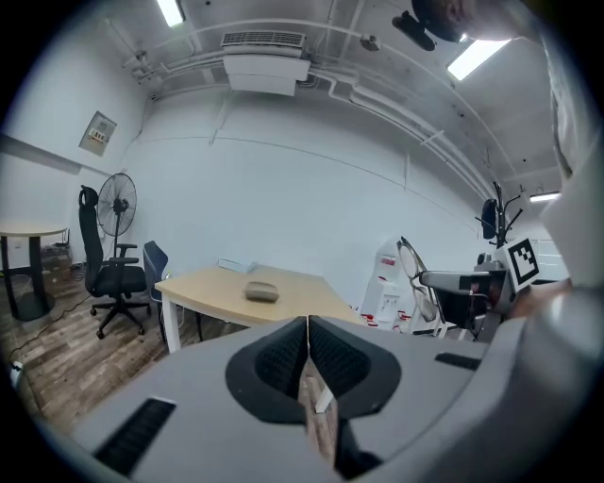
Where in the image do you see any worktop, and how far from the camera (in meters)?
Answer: (x=198, y=282), 0.64 metres
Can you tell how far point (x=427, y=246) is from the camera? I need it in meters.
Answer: 1.69 metres
